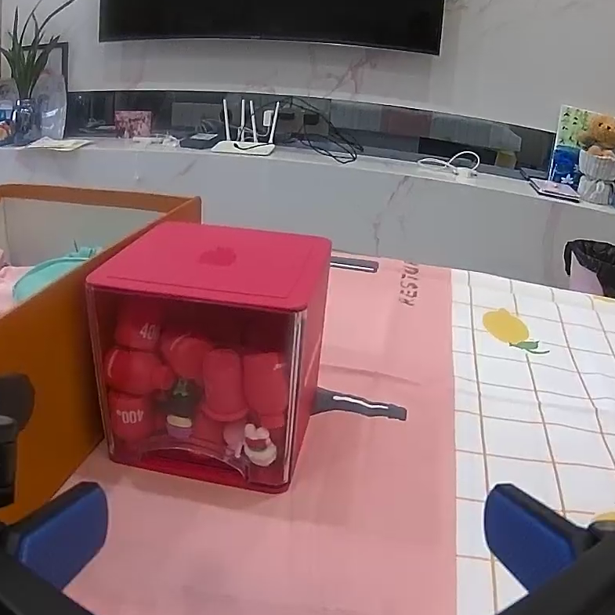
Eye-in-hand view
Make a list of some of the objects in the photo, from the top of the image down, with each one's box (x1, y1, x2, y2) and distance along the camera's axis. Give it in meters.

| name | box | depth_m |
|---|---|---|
| red display box | [86, 223, 331, 492] | 0.311 |
| teal item | [13, 248, 97, 304] | 0.423 |
| red toy figurine | [114, 298, 161, 351] | 0.313 |
| red toy figurine | [161, 330, 213, 382] | 0.311 |
| red toy figurine | [105, 349, 175, 396] | 0.318 |
| red toy figurine | [200, 349, 248, 424] | 0.318 |
| red toy figurine | [242, 353, 290, 429] | 0.309 |
| red toy figurine | [108, 392, 157, 442] | 0.329 |

